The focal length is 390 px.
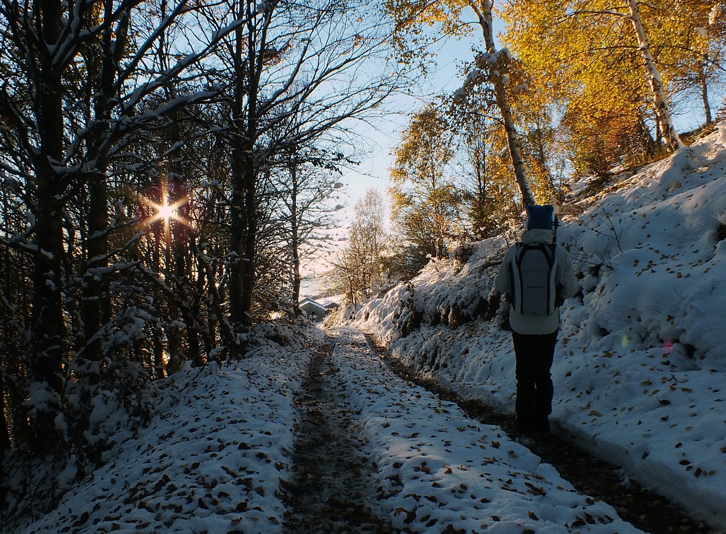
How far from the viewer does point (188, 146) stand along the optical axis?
351 inches

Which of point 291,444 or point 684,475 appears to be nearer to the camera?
point 684,475

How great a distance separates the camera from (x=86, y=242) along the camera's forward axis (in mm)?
7006

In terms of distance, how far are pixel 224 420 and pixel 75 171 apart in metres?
3.97

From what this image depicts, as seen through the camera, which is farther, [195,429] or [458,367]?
[458,367]

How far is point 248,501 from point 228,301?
11141mm

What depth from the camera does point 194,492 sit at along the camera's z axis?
12.7ft

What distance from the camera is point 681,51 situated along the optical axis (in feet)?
40.7

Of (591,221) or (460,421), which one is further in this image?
(591,221)

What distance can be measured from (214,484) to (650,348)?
6.03 m

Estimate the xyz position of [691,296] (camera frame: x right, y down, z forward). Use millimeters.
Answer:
(4633, 426, 5581)

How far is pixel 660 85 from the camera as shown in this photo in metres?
10.8

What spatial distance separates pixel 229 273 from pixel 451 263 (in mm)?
9084

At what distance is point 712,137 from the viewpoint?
936 cm

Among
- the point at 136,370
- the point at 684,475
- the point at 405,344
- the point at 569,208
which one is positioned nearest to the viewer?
the point at 684,475

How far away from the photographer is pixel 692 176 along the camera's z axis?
342 inches

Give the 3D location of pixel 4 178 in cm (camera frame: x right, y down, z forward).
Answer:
(-565, -139, 622)

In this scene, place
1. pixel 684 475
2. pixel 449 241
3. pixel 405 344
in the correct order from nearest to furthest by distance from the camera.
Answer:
pixel 684 475 → pixel 405 344 → pixel 449 241

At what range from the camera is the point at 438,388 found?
9.19m

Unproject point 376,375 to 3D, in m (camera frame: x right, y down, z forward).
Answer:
(0.37, 2.88, 10.43)

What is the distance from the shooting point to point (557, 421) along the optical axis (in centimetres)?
542

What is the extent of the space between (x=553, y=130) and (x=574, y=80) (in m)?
9.68

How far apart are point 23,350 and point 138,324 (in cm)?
144
